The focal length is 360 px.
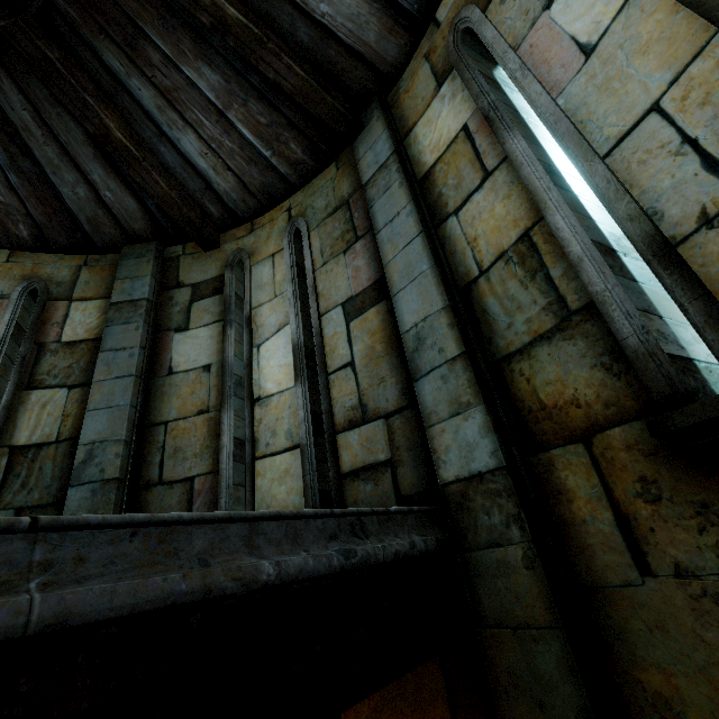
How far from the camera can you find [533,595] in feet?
5.70

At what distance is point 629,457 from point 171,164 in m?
5.05

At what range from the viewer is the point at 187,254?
16.6 feet

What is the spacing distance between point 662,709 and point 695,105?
2.47 m

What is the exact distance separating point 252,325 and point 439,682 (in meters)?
3.53

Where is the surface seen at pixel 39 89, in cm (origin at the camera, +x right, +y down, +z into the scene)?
(-301, -255, 339)

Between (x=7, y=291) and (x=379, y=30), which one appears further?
(x=7, y=291)

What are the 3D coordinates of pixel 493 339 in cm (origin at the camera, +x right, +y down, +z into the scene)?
(87, -13, 232)

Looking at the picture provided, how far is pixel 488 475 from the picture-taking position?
203 centimetres

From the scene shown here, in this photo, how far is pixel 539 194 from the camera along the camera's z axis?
2.15 meters

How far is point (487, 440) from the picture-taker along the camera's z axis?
6.83 feet

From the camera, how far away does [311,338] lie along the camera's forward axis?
3895mm

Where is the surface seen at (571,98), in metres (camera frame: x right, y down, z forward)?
(1.21, -1.49, 2.06)

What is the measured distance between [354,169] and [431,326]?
2523 millimetres

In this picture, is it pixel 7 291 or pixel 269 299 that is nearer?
pixel 269 299

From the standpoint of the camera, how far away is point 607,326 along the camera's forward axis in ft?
5.85

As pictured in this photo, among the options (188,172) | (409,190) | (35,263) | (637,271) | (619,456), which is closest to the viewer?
(619,456)

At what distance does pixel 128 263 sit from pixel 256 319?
2.20 metres

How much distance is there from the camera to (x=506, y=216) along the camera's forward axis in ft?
7.86

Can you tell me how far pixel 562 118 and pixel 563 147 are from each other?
152 mm

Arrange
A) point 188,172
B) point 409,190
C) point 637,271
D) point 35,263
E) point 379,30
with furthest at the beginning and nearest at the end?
point 35,263 → point 188,172 → point 379,30 → point 409,190 → point 637,271

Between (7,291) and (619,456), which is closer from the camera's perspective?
(619,456)

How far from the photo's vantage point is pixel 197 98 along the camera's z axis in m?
3.65
